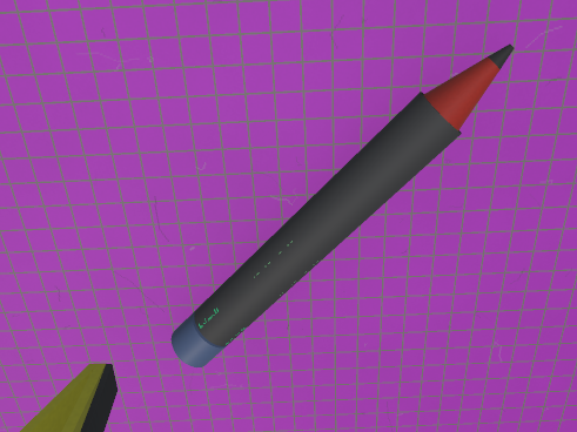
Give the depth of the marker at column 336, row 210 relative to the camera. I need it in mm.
161 mm, roughly.
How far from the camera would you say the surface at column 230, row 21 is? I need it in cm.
15.0 cm, roughly.
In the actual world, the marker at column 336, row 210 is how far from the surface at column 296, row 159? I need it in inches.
~0.8 in
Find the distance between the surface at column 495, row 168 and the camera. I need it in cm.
Estimated at 17.2 cm.
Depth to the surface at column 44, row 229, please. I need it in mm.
Looks like 182 mm.
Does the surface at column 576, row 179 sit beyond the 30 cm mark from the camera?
No
